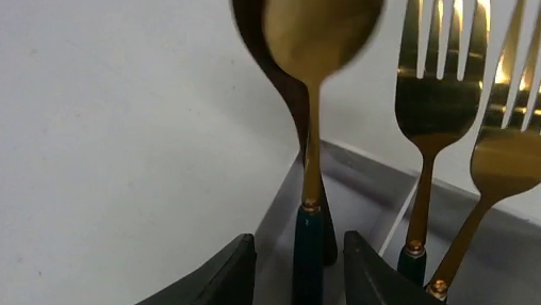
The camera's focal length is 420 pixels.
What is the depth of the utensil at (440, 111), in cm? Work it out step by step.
Physical size ≈ 2.4 cm
Endpoints: (395, 106), (475, 116)
Apparent size = √((475 − 395)² + (116 − 106)²) = 81 px
Depth = focal length × physical size ÷ apparent size = 420 × 2.4 ÷ 81 = 12.4 cm
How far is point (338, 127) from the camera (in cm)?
24.7
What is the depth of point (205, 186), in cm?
24.7
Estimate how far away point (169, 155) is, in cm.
25.1
